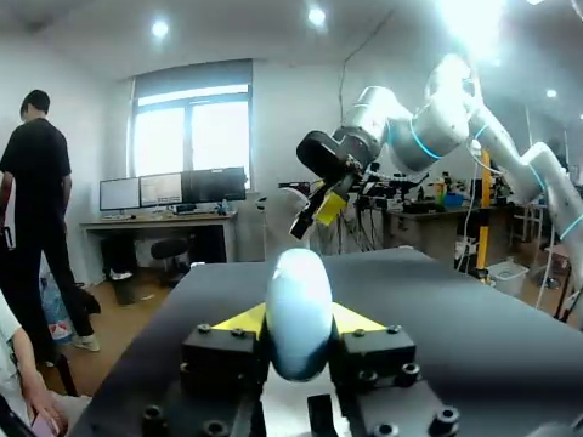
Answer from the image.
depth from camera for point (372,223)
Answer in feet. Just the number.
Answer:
7.8
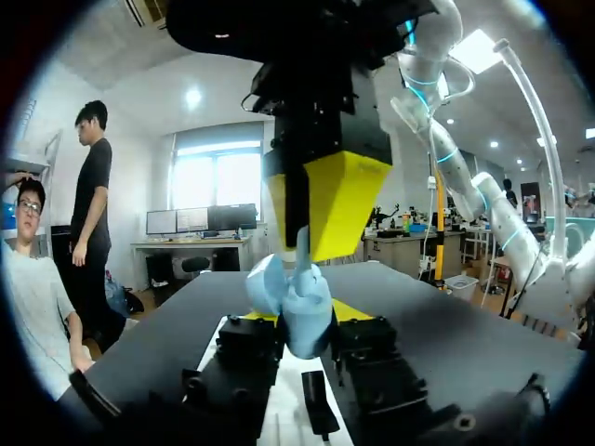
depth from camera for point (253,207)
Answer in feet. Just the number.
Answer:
7.9
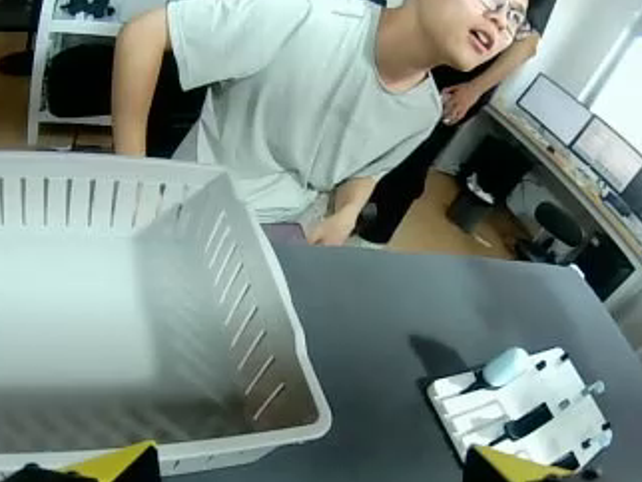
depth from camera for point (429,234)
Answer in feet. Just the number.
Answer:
7.5
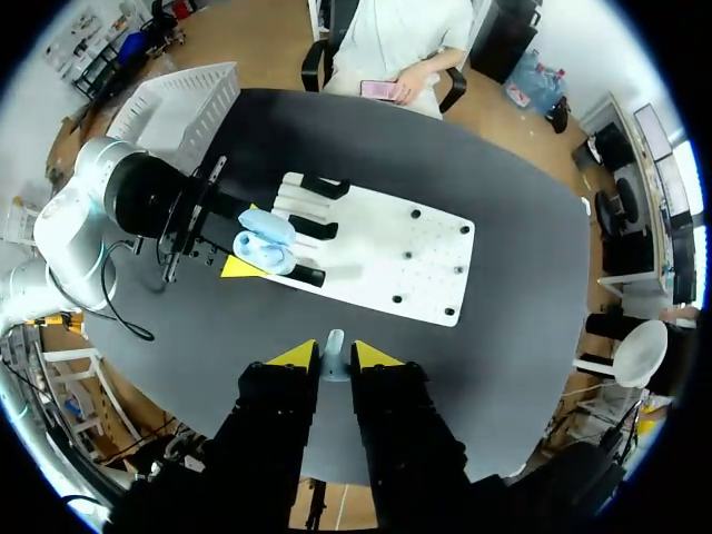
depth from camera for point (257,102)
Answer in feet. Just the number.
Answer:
1.2
